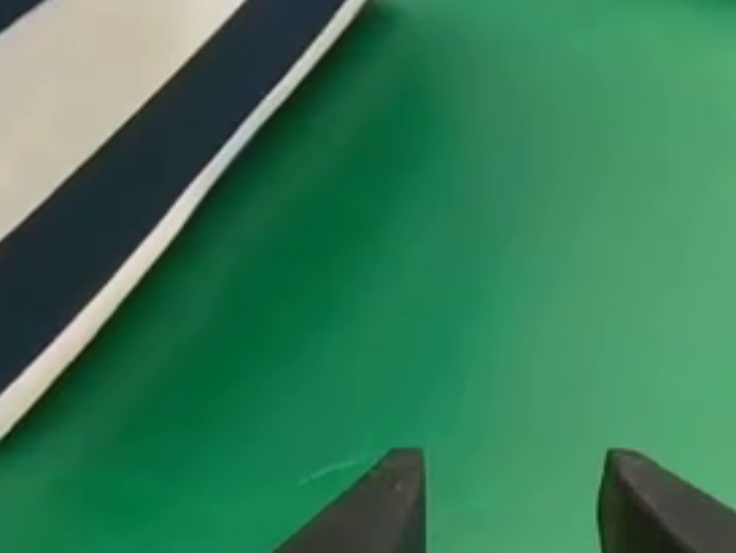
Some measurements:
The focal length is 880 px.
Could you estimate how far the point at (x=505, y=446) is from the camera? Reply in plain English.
311 mm.

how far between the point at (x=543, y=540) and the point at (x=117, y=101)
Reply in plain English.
It comes to 212 mm.

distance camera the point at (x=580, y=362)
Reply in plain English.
About 330 mm from the camera.

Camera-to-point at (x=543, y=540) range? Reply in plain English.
285 mm, roughly.

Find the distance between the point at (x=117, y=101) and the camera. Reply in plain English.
The depth is 317 mm.

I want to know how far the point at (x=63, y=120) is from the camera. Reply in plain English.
It's roughly 294 mm from the lens.

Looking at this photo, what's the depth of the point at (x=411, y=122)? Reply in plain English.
I'd say 444 mm.

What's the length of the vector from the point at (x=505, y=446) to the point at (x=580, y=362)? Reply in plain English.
About 47 mm.

